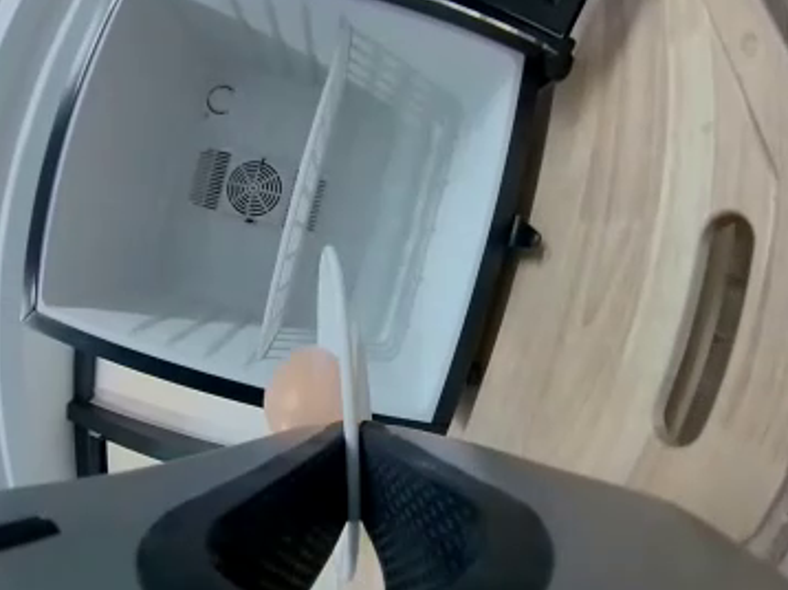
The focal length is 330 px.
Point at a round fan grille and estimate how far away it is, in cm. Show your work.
Position in the image: (256, 186)
Opposite edges: (234, 208), (273, 169)
Size in pixels = √((273 − 234)² + (208 − 169)²) = 55 px
Physical size ≈ 8.0 cm
Depth = focal length × physical size / size in pixels = 330 × 8.0 / 55 = 48.0 cm
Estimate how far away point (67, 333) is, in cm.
26.5
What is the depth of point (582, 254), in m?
0.22
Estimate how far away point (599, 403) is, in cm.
17.2
